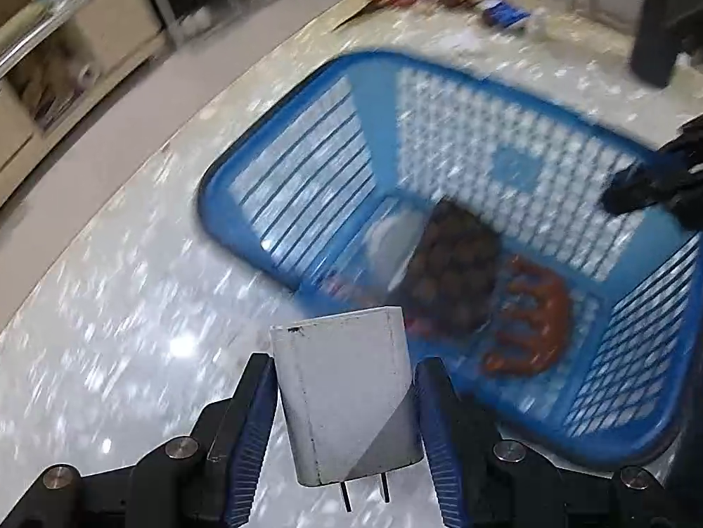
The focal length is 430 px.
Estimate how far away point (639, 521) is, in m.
0.05
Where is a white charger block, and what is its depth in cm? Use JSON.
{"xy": [344, 369], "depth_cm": 10.3}
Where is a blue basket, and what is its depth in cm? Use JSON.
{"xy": [382, 134], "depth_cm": 33.7}
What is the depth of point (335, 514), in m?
0.26
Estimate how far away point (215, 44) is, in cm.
147.1
